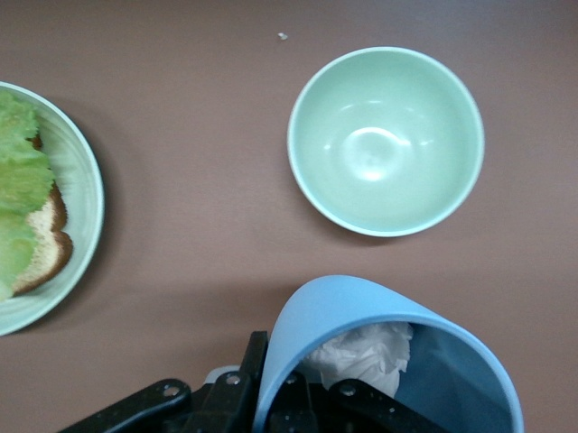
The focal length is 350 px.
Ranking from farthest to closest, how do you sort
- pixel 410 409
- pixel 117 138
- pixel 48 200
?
pixel 117 138 → pixel 48 200 → pixel 410 409

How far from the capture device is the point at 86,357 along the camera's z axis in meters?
0.280

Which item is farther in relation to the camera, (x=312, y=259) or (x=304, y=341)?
(x=312, y=259)

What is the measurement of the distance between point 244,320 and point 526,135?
0.286 m

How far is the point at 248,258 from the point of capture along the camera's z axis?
288mm

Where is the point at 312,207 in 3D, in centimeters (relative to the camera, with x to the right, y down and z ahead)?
(1.8, -1.1, 29.2)

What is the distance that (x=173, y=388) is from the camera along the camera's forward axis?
0.110 m

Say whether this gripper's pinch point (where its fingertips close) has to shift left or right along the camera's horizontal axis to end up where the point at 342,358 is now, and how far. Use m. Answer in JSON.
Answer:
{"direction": "right", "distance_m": 0.032}

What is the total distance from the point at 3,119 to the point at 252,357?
0.900 feet

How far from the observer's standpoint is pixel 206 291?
0.285m

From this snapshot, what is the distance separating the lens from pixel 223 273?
0.287 metres

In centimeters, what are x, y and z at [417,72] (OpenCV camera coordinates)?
(9.1, -10.7, 25.2)

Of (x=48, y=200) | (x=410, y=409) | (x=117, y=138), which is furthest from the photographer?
(x=117, y=138)

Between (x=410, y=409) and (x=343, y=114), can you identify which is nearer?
(x=410, y=409)

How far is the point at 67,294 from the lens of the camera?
0.284 meters

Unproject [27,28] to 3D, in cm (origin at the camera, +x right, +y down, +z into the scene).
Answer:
(-22.7, -16.5, 29.9)

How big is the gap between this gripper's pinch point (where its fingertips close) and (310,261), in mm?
130

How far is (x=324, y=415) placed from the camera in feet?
0.355

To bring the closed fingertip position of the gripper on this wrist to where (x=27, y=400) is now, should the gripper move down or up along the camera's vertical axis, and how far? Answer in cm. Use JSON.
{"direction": "down", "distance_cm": 8.2}

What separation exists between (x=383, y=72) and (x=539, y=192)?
17.0 cm

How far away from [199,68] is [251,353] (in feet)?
0.824

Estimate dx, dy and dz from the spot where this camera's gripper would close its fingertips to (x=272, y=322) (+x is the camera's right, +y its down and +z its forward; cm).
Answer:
(-0.6, 2.1, 12.0)

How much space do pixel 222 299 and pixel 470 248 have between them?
0.689 ft

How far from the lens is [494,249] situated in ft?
0.952

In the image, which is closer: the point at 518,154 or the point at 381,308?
the point at 381,308

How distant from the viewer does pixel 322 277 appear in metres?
0.262

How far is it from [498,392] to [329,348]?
65 millimetres
